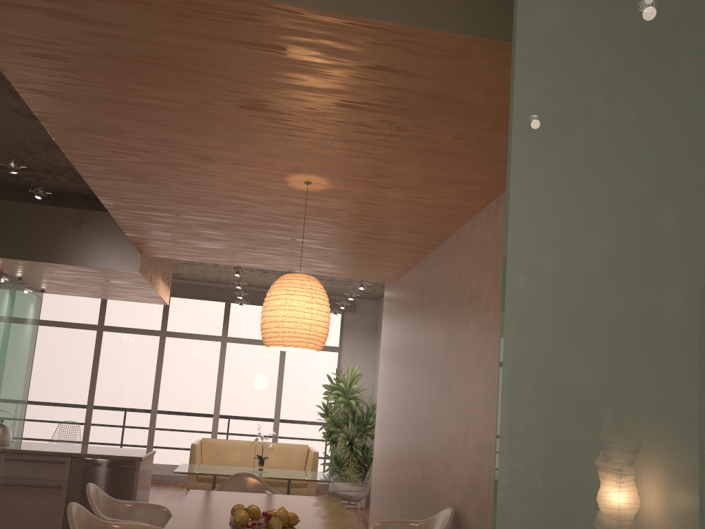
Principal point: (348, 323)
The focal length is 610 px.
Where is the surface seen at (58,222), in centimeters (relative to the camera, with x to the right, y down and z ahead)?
(-286, -100, 599)

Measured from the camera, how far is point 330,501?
13.5ft

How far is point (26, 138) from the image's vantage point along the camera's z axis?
16.1 ft

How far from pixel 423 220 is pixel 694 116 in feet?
10.7

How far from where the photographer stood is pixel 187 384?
33.7 ft

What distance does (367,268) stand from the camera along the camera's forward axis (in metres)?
5.88

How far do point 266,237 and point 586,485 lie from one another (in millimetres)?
4381

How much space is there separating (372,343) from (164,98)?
27.1 ft

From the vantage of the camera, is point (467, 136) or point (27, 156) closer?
point (467, 136)

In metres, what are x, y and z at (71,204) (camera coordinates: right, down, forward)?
(-3.01, -1.29, 6.62)

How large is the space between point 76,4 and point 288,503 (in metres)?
2.92

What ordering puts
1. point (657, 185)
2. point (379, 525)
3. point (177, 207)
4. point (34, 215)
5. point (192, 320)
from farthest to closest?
point (192, 320) > point (34, 215) > point (177, 207) > point (379, 525) > point (657, 185)

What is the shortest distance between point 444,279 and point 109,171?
2.47 meters

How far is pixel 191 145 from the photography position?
3309mm

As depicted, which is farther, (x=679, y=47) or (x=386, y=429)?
(x=386, y=429)

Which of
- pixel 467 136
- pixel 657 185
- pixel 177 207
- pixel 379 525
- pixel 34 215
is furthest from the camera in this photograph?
pixel 34 215

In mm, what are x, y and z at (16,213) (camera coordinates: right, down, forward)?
(-3236, -1071, 5939)

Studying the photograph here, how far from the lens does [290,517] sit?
3.16 metres

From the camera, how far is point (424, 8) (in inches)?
84.8

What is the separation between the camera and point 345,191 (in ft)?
12.6

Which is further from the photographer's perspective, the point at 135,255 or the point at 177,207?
the point at 135,255

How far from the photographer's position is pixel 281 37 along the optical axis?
2266 mm

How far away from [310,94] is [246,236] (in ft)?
8.26
